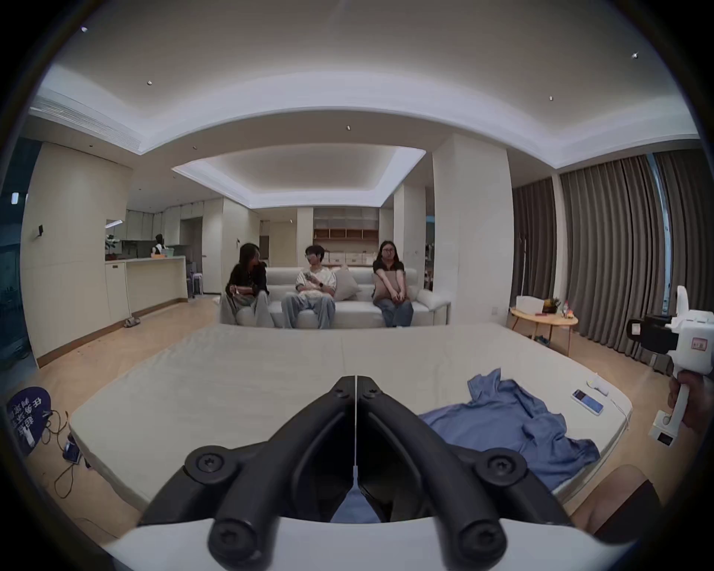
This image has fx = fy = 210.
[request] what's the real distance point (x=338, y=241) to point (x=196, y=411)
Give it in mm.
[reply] 5674 mm
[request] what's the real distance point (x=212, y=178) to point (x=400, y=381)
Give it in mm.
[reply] 4719 mm
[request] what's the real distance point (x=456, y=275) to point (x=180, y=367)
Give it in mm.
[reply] 2298 mm
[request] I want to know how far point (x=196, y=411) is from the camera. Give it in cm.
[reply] 43.0 cm
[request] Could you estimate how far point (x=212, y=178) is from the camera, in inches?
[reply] 127.9 in
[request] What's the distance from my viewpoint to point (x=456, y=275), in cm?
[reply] 203.4 cm
